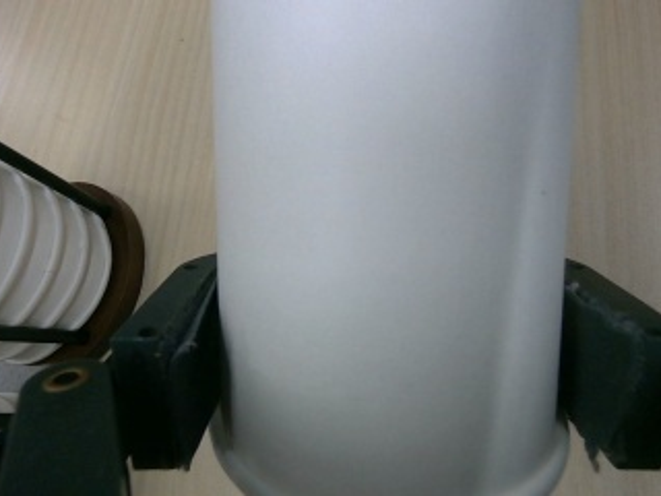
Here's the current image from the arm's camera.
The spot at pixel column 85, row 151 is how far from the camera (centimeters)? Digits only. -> 27.0
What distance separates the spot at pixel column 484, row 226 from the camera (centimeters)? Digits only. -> 6.0
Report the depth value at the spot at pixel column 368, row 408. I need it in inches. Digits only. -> 2.5
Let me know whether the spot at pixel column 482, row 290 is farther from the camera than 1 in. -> Yes.
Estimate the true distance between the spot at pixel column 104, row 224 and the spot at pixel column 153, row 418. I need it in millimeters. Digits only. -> 183
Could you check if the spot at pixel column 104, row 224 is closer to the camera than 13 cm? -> No.
